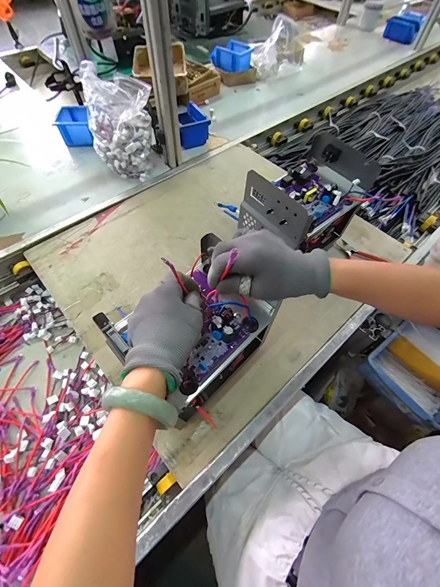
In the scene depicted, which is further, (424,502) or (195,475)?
(195,475)

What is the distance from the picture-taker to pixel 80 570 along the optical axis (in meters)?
0.172

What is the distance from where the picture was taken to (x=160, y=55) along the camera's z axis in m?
0.582

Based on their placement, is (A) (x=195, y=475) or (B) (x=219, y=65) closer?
(A) (x=195, y=475)

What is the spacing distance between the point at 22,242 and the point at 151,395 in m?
0.593

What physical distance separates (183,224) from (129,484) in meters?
0.556

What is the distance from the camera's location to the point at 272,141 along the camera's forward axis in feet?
3.134

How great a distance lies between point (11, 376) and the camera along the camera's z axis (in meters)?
0.555

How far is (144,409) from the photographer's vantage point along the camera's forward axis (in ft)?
0.745

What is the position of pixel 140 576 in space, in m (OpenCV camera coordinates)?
(-0.248, 0.884, 0.855)

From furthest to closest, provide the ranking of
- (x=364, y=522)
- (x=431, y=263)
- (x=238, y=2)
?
(x=238, y=2) → (x=431, y=263) → (x=364, y=522)

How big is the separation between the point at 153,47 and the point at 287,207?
1.521 ft

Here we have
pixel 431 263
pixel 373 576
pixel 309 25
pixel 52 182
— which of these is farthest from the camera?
pixel 309 25

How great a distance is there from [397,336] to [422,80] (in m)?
1.470

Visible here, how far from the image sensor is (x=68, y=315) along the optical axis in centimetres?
54.7

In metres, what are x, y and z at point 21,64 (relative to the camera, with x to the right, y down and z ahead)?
(-0.879, -1.013, 1.210)

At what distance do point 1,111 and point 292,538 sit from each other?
56.99 inches

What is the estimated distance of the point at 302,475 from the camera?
43.6 centimetres

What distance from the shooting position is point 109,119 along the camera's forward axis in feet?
2.295

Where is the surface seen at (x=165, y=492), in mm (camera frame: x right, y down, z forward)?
(-83, 307, 421)

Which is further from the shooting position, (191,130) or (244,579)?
(191,130)

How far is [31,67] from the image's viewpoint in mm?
1186

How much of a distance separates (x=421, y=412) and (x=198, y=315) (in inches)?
19.16
